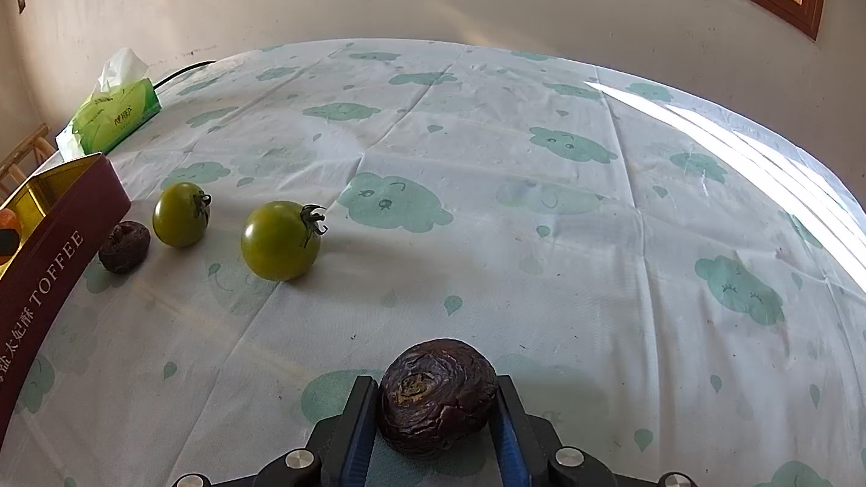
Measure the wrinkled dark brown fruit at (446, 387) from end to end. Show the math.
Actual size ~ 3.8 cm
Edge pixels: (379, 429), (488, 362)
Size in the image = sqrt((488 - 379)**2 + (429 - 362)**2) = 128 px
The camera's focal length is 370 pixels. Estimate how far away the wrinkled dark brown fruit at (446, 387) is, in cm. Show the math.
Distance = focal length * actual size / size in the image = 370 * 3.8 / 128 = 11.0 cm
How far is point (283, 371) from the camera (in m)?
0.135
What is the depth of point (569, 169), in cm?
22.2
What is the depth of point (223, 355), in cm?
13.8
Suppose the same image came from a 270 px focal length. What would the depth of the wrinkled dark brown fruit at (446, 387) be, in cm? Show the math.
Distance = focal length * actual size / size in the image = 270 * 3.8 / 128 = 8.0 cm
